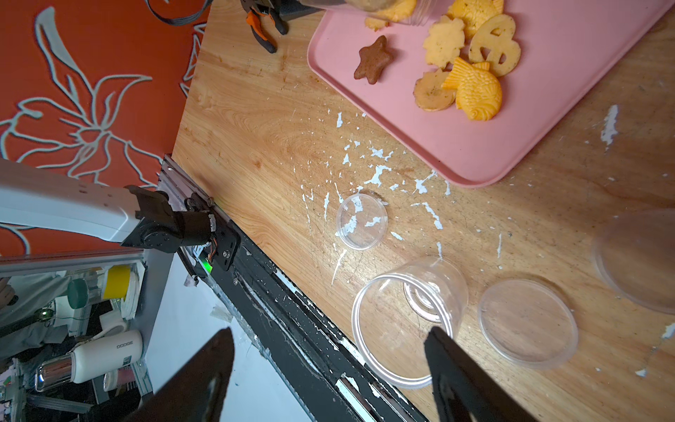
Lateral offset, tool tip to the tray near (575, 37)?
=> It comes to 20.1 cm right.
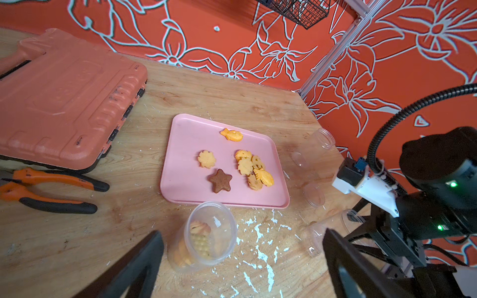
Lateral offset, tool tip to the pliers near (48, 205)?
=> It comes to 25.8 cm left.
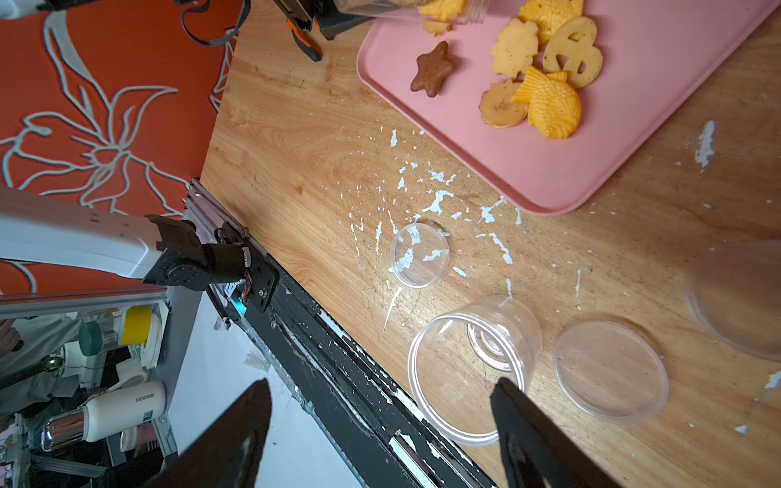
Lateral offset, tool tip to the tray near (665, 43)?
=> It comes to 20.1 cm right.
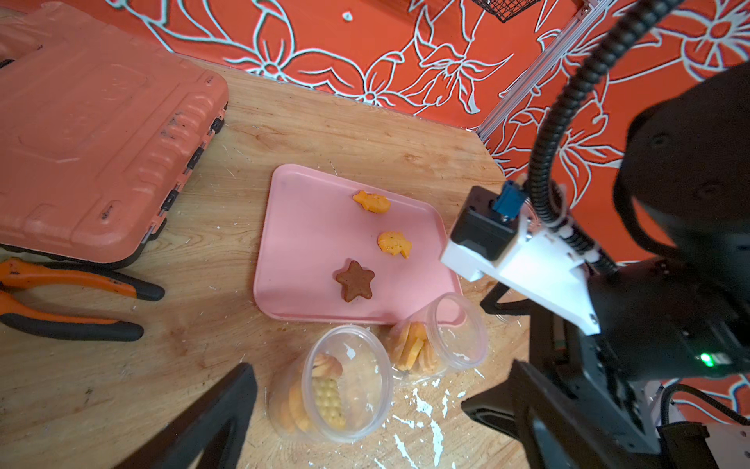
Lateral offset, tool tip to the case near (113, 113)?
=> It comes to 26.6 cm left.
